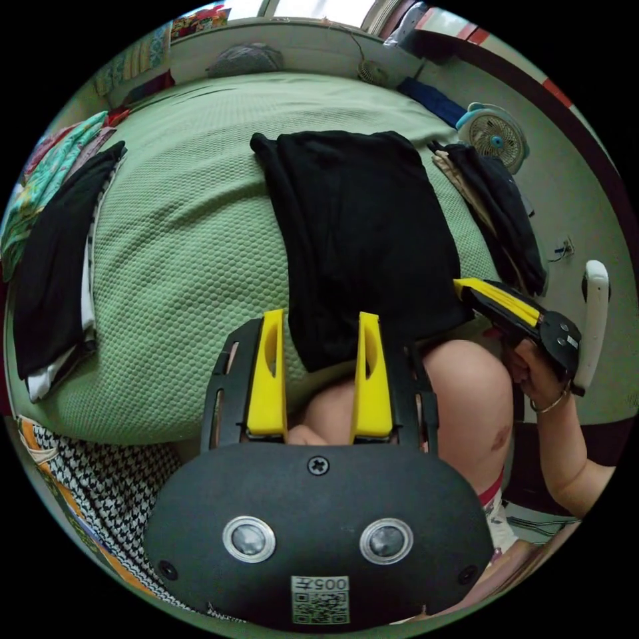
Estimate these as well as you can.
[INFO] nearer to lens (point <184, 287> / point <406, 192>): point <184, 287>
[INFO] range to the black t-shirt at <359, 233> (centimetres): 20.0
[INFO] camera range to point <319, 199> (centimetres): 19.5
[INFO] depth at the green bed cover at <186, 233> (centimetres): 17.1
